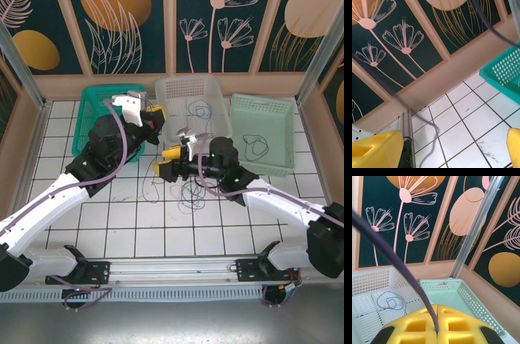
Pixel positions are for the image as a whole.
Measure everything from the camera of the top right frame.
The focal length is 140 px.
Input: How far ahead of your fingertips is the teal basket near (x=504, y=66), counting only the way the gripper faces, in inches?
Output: 14.5in forward.
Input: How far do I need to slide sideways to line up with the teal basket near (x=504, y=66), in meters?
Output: Close to 0.172m right.
